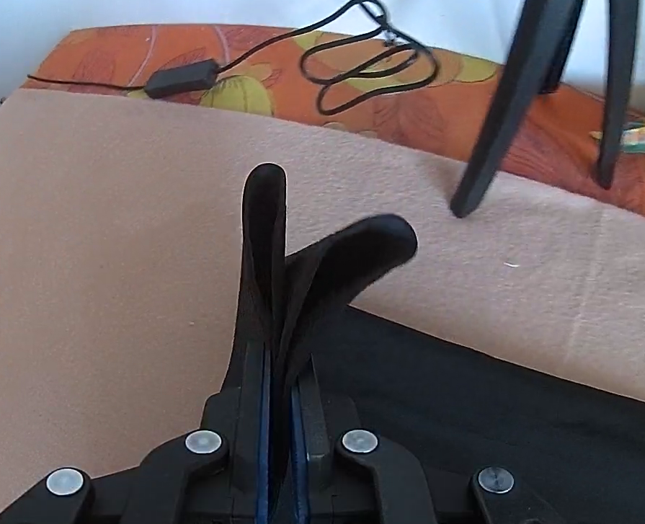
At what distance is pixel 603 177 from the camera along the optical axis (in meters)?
0.21

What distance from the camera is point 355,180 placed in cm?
24.3

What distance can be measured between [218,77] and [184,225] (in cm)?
12.7

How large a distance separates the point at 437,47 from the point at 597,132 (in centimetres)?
12.3

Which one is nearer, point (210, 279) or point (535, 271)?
point (535, 271)

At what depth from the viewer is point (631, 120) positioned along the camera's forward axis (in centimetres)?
21.6

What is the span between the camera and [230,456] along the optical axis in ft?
0.25

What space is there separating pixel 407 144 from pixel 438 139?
0.02 m

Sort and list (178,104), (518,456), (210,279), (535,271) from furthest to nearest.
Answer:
(178,104) > (210,279) > (535,271) > (518,456)

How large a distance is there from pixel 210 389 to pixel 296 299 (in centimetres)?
11.7

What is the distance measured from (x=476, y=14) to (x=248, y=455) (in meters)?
0.27

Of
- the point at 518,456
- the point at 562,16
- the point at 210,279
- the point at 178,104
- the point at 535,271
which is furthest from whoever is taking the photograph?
the point at 178,104

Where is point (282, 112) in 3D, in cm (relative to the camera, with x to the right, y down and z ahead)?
(-2.4, -9.6, 27.6)

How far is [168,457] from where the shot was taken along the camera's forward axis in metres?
0.07

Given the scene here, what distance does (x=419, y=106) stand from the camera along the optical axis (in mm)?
260

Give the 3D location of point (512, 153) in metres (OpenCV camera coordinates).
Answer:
(0.109, -0.059, 0.234)

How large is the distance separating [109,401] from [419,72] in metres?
0.27

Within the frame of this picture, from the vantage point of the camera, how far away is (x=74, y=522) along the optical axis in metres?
0.05

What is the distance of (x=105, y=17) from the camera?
372mm

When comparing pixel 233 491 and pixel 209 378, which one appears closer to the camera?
pixel 233 491

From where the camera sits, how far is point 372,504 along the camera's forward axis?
0.224ft

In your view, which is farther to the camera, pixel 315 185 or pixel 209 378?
pixel 315 185

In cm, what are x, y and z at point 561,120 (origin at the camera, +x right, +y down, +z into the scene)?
(14.9, -8.3, 23.7)
